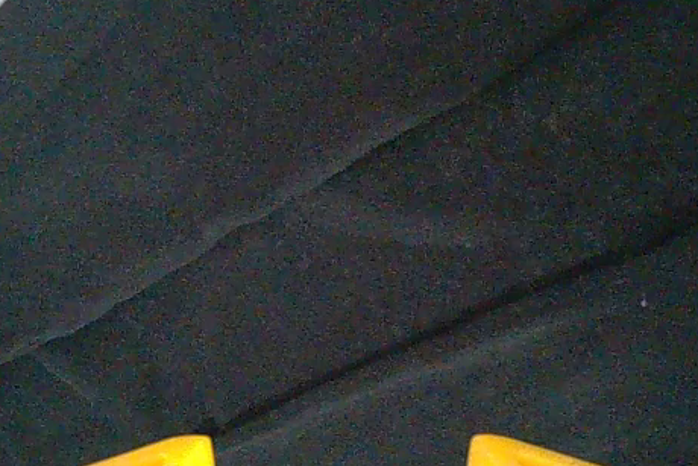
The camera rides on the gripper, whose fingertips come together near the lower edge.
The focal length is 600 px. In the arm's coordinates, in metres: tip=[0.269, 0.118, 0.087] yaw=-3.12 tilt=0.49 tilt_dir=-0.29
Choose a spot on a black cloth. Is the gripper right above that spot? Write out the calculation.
Black cloth: at (354, 176)
Going straight down, the gripper lands at: (462, 301)
Gap right in the picture: about -0.030 m
Gap up in the picture: about 0.031 m
Picture right, in the arm's axes = (cos(yaw), sin(yaw)) = (cos(-3.12), sin(-3.12)) = (-1.000, -0.022)
Picture up, in the arm's axes = (-sin(yaw), cos(yaw)) = (0.022, -1.000)
Move = gap right * picture right + gap up * picture up = -0.030 * (-1.000, -0.022) + 0.031 * (0.022, -1.000) = (0.031, -0.030) m
Goal = tip + move = (0.269, 0.118) + (0.031, -0.030) = (0.300, 0.088) m
Length of the move = sqrt(0.031^2 + (-0.030)^2) = 0.043 m
Lined up (within 0.02 m)? 0.043 >= 0.02, so no
